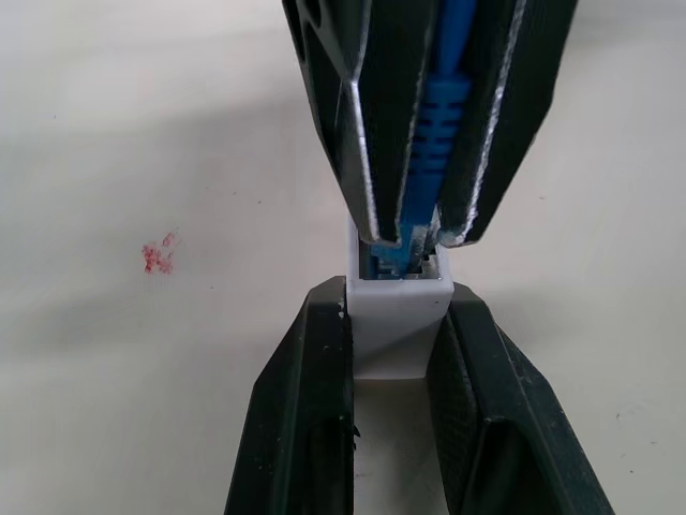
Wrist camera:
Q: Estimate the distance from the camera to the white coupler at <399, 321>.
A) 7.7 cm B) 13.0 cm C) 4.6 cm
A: A) 7.7 cm
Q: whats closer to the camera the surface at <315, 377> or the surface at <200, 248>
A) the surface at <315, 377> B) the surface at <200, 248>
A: A) the surface at <315, 377>
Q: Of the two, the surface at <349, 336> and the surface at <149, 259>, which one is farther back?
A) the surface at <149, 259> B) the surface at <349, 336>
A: A) the surface at <149, 259>
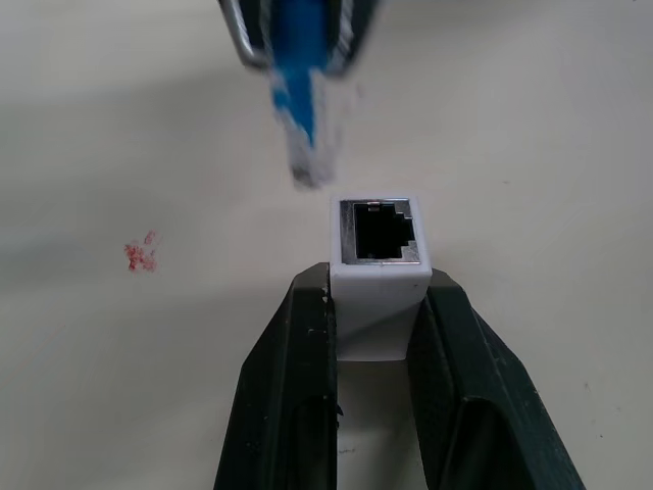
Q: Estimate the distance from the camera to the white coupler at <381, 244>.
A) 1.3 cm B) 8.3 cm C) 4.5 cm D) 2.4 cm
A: B) 8.3 cm
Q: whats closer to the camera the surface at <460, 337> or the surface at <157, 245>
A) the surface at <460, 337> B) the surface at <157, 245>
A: A) the surface at <460, 337>
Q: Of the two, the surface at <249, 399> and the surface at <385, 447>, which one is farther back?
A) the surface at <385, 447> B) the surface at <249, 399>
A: A) the surface at <385, 447>
